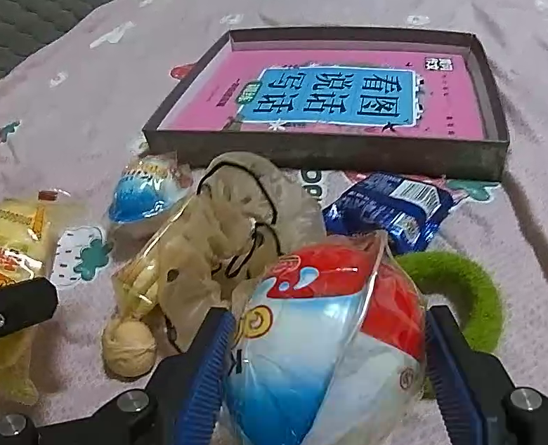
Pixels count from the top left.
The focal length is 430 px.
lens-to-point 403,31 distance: 45.1 centimeters.
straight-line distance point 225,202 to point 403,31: 35.5 centimeters.
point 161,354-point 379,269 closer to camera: Point 379,269.
